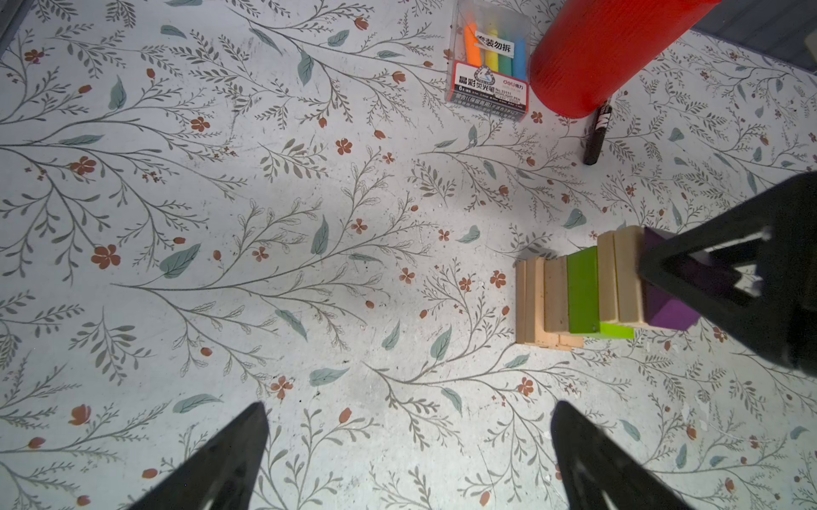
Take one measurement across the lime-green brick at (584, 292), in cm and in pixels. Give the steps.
True size ≈ 6.6 cm
Edges: (568, 255), (604, 338)
Size in pixels = sqrt((604 - 568)^2 + (338 - 255)^2) = 90 px
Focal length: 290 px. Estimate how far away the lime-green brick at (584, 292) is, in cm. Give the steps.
Distance from the camera = focal length * true size / size in pixels = 290 * 6.6 / 90 = 21.3 cm
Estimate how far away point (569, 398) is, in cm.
27.4
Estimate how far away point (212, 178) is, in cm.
25.3
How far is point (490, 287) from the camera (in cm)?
28.5
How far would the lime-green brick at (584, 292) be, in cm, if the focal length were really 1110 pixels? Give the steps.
Distance from the camera = focal length * true size / size in pixels = 1110 * 6.6 / 90 = 81.4 cm
